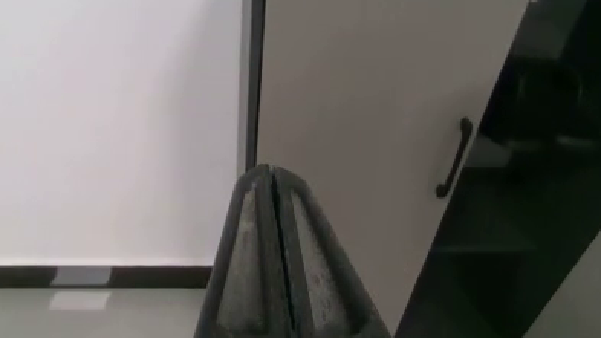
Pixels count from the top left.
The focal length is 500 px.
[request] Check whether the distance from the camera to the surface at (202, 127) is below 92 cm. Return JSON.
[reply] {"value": true}
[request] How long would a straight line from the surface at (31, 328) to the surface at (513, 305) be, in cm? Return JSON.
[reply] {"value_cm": 79.9}
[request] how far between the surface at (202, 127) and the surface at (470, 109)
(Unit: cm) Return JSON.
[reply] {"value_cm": 37.9}
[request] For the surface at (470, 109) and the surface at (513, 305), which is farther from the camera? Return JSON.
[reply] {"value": "surface at (513, 305)"}
